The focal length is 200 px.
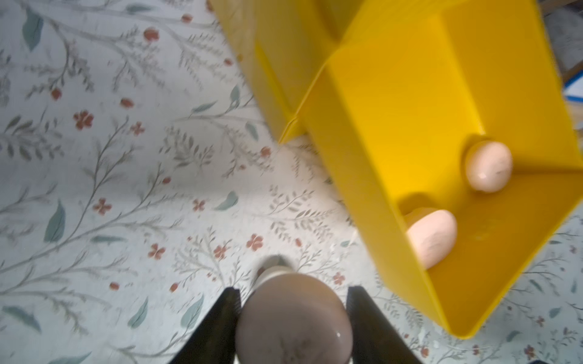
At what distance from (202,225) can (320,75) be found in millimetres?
172

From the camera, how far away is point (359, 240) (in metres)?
0.245

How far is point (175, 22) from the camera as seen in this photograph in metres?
0.223

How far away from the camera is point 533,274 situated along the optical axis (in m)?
0.306

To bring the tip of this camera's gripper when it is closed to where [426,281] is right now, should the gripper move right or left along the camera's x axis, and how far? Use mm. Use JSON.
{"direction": "right", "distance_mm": 81}

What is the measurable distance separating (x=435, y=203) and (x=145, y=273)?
28.2 cm

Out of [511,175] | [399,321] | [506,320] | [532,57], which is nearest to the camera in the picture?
[532,57]

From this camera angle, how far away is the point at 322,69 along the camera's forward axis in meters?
0.102

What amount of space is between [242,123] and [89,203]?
15.8 centimetres

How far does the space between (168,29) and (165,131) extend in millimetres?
106

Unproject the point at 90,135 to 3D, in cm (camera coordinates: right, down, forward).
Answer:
(-18.9, -4.1, 19.3)

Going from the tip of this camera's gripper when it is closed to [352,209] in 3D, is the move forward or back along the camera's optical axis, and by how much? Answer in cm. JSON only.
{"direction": "forward", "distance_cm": 6.6}

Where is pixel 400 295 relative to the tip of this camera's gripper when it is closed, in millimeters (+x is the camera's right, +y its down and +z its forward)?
(86, 33, 66)

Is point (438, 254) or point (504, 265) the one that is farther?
point (438, 254)

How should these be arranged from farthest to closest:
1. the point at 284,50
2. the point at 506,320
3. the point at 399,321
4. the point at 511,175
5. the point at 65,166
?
the point at 506,320, the point at 399,321, the point at 511,175, the point at 65,166, the point at 284,50

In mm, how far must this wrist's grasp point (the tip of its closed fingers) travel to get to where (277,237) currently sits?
129

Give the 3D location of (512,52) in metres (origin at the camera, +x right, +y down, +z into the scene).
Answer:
(0.186, -0.102, 0.172)

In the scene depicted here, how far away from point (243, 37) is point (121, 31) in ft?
0.454

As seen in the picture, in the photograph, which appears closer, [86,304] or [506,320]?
[86,304]

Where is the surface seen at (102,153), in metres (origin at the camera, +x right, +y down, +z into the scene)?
(-0.179, -0.026, 0.193)

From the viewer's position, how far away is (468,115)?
211mm

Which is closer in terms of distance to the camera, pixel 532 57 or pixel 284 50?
pixel 284 50

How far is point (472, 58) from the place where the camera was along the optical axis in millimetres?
195

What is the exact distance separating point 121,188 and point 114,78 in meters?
0.104

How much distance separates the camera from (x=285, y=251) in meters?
0.223

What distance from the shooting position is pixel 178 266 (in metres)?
0.198

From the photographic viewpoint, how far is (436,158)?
0.655ft
